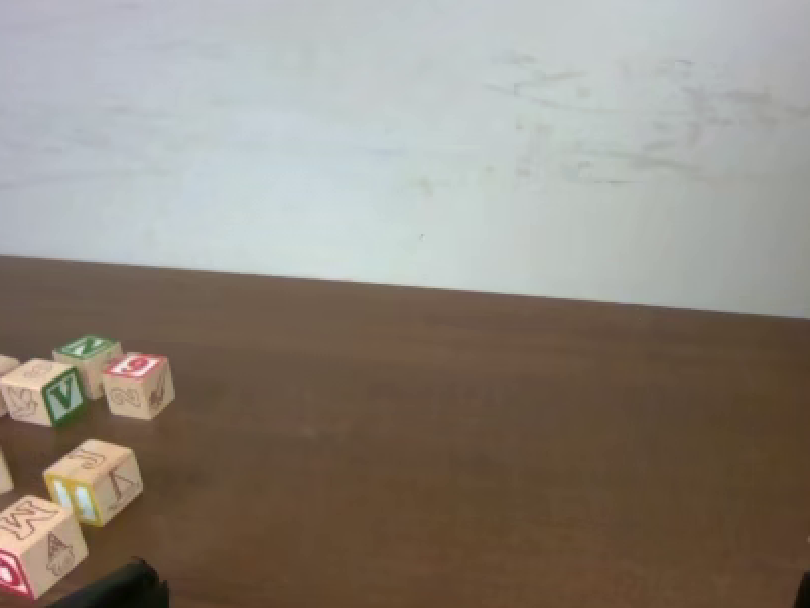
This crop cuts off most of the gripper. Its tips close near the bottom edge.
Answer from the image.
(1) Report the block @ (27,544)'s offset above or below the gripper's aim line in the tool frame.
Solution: 4.9 in down.
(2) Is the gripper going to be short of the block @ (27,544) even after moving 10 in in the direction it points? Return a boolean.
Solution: False
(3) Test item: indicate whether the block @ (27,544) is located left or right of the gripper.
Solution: Left.
